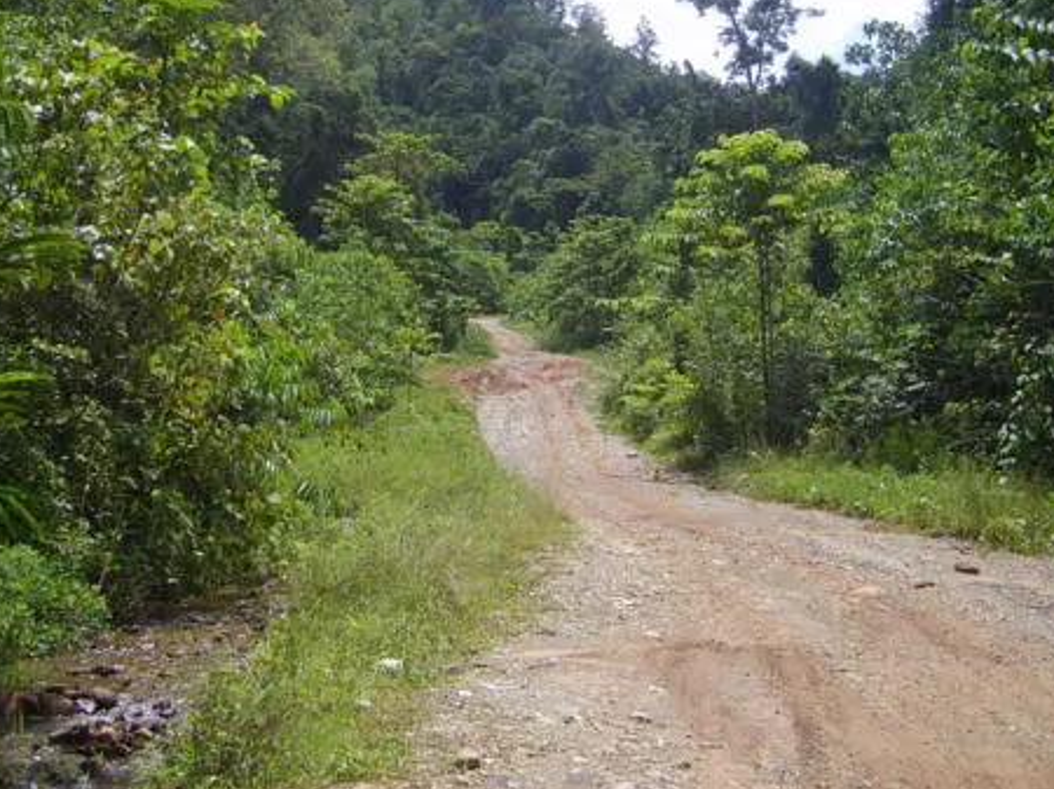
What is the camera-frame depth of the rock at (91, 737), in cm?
458.8
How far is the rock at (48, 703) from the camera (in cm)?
491.4
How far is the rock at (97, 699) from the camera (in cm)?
511.3
